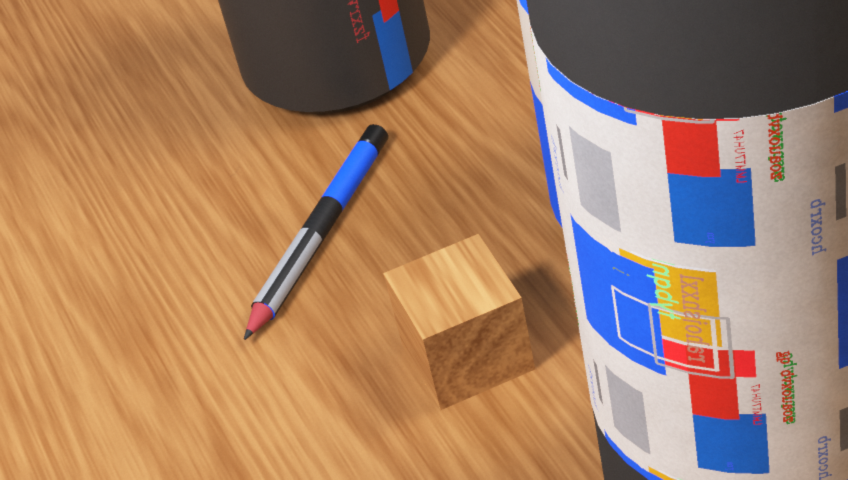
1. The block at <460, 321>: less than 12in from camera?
no
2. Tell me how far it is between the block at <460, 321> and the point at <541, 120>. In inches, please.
2.5in
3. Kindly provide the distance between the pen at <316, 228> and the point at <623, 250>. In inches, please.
7.5in
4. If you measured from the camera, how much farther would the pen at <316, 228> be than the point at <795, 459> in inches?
5.9in
